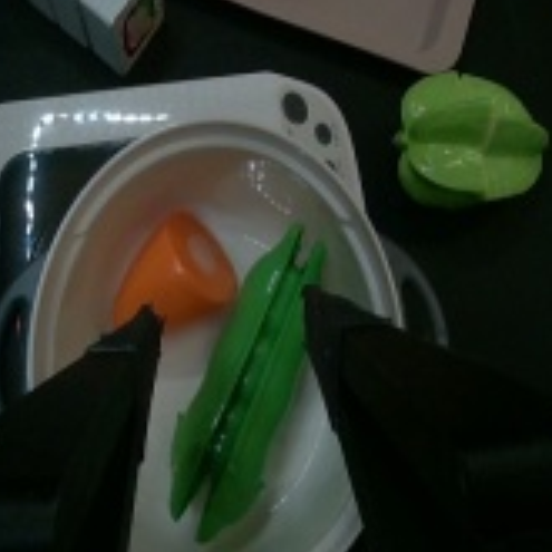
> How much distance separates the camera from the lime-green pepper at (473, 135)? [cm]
about 24.0cm
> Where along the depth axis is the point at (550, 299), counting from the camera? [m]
about 0.269m
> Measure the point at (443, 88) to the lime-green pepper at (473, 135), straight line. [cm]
about 2.1cm
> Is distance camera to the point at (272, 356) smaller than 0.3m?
yes
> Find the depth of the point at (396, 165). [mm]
about 272mm
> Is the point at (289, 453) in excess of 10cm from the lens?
yes
